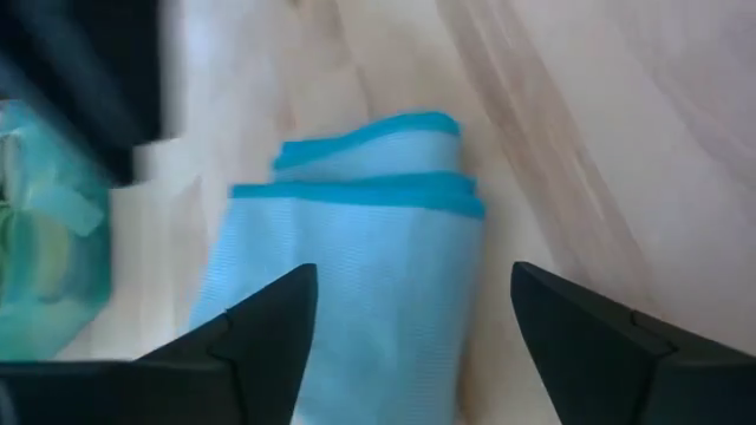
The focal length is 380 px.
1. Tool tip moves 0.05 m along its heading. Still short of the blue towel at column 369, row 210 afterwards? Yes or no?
no
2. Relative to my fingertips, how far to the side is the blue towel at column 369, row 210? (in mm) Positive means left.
14
